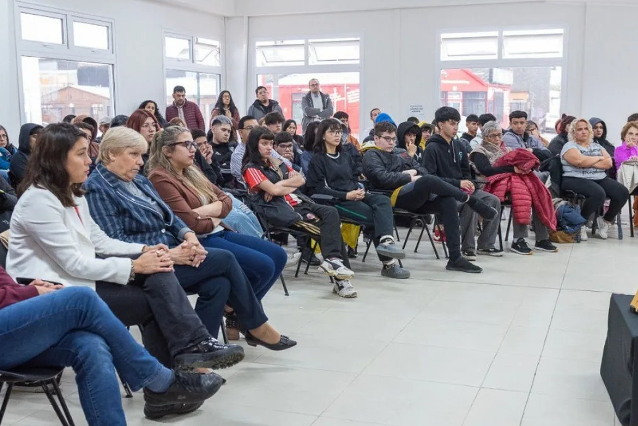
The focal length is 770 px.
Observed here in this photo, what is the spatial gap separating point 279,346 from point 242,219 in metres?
1.07

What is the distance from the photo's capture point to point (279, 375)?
3.43 metres

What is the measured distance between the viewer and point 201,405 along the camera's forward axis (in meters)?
3.04

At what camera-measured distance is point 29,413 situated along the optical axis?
2.95 meters

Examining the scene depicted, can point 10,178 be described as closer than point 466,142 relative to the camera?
Yes

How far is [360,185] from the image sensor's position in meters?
5.75

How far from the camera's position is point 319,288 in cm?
517

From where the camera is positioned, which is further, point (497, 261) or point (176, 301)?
point (497, 261)

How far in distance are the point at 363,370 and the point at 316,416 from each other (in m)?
0.59

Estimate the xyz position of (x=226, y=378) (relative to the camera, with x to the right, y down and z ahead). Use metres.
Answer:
(-0.41, 0.73, 3.40)

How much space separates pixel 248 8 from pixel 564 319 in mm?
9992

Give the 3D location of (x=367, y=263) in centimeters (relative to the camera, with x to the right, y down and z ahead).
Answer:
(38, 40, 604)

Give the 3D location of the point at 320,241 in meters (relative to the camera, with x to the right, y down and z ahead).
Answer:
(0.01, 0.19, 5.09)

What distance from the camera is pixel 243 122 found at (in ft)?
24.8

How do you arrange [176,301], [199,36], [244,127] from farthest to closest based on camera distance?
[199,36], [244,127], [176,301]

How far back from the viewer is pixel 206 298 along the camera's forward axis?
3.26 metres

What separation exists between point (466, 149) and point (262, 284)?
4.14 metres

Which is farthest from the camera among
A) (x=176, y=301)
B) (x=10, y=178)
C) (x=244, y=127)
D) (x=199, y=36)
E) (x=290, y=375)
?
(x=199, y=36)

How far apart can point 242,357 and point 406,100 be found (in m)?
10.3

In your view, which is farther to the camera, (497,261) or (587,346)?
(497,261)

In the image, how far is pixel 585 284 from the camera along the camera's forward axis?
535 centimetres

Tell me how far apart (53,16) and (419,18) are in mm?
5888

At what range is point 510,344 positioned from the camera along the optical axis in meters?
3.94
